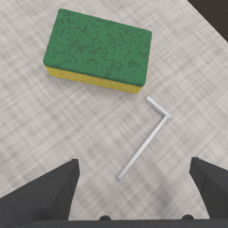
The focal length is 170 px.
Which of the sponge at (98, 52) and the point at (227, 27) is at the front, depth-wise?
sponge at (98, 52)
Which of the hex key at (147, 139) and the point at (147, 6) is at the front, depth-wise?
hex key at (147, 139)
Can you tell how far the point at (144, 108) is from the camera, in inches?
7
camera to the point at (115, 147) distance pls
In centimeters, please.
17
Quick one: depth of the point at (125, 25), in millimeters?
168
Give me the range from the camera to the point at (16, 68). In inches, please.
7
